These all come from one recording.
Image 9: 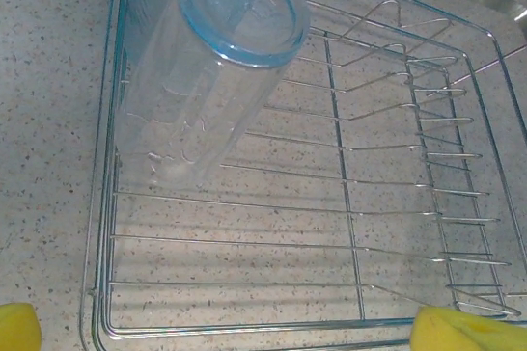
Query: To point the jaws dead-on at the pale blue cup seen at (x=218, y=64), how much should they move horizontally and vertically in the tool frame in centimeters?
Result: 0.3 to the left, then 4.8 up
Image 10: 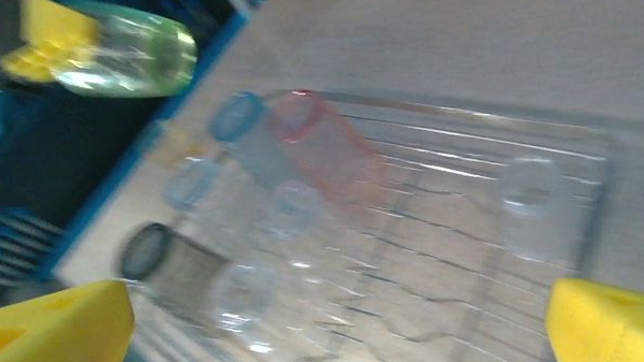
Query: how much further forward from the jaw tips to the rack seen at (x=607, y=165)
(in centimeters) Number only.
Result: 29.1
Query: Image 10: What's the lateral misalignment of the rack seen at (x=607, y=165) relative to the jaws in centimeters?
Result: 26.8 to the right
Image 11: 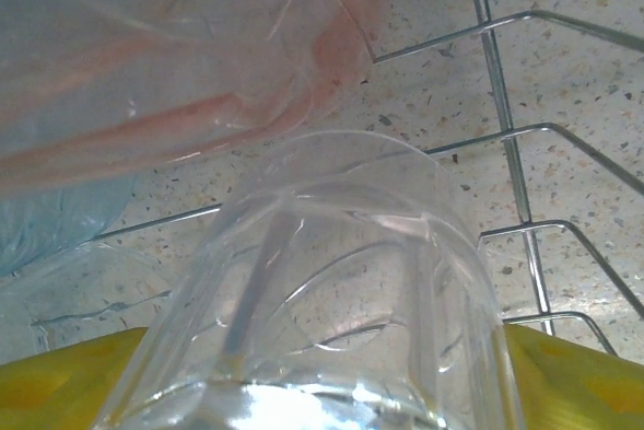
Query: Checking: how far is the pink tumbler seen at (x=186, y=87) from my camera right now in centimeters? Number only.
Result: 15.7
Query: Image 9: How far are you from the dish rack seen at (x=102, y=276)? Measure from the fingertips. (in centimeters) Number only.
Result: 18.7
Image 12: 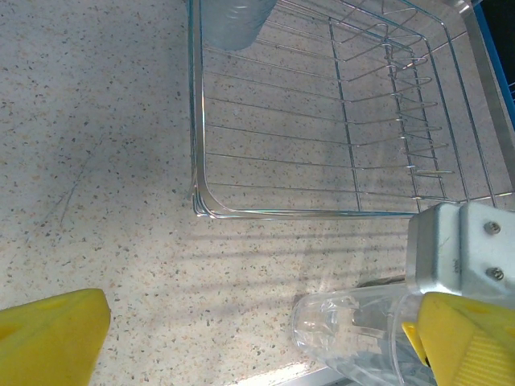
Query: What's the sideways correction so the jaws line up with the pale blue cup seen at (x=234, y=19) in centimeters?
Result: 2.9 to the left
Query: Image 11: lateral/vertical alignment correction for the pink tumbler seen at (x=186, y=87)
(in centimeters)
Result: 5.1 to the left, then 3.7 up
